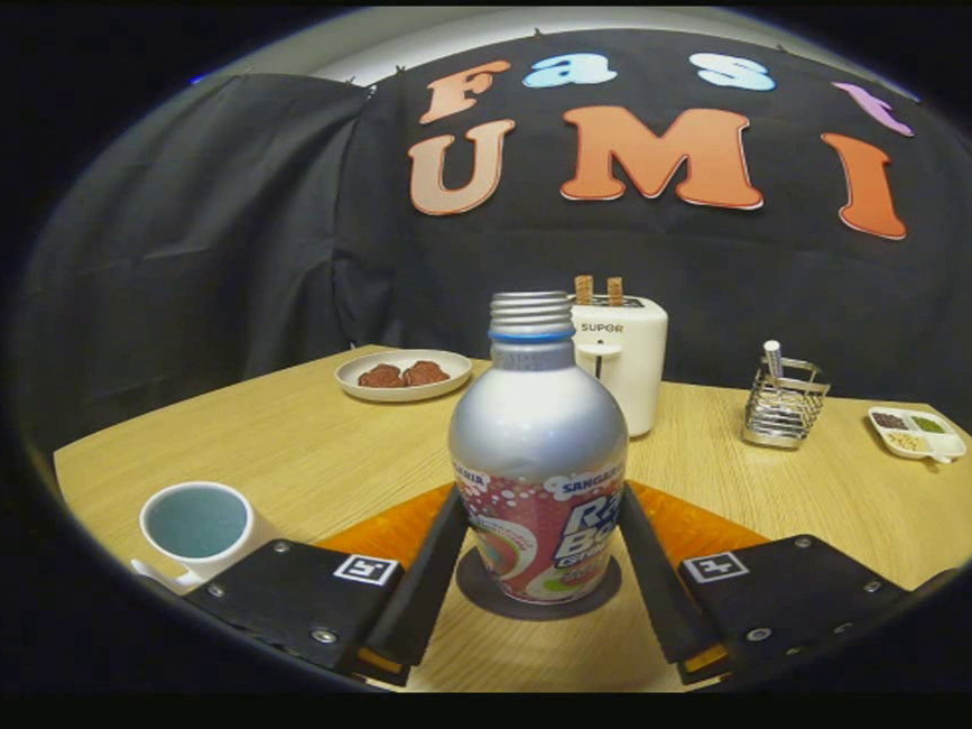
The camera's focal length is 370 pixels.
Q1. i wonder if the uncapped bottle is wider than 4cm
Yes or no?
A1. yes

